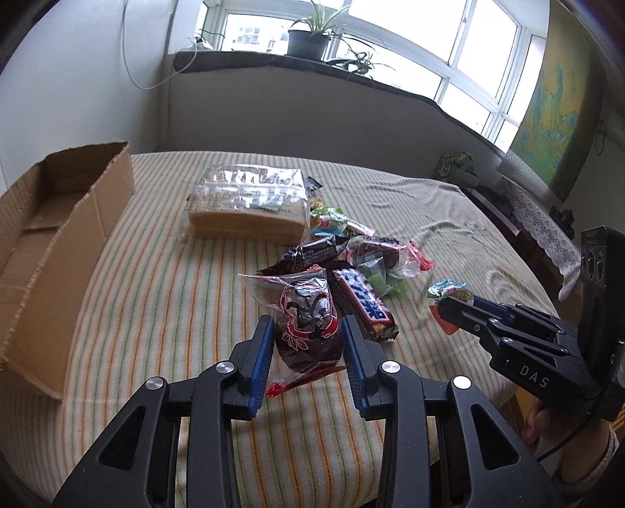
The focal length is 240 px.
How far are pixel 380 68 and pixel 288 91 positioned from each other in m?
1.067

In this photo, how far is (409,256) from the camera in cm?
19.8

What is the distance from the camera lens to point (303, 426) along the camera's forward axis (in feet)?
0.369

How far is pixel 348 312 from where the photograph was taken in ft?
0.540

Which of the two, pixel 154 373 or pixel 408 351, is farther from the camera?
pixel 408 351

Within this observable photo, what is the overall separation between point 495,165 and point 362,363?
138.8 centimetres

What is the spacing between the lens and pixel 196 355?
0.419ft

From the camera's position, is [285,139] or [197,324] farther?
[285,139]

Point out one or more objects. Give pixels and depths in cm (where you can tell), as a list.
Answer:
- dark wrapper bar (312, 252): 17.5 cm
- green box (455, 166): 80.4 cm
- open cardboard box (51, 238)
- bagged bread loaf (245, 203): 19.8 cm

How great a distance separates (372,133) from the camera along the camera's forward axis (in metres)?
0.748

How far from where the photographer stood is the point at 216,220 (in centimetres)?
19.1

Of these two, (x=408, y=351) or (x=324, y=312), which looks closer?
(x=324, y=312)

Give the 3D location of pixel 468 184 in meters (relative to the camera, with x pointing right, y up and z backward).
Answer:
(0.706, 0.333, -0.851)

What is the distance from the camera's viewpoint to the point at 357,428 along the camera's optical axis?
0.382 ft

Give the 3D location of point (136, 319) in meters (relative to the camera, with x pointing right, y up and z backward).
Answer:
(-0.117, -0.040, -0.131)

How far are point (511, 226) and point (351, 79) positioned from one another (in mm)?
814

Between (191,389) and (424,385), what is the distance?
0.079 meters

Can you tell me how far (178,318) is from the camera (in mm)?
141
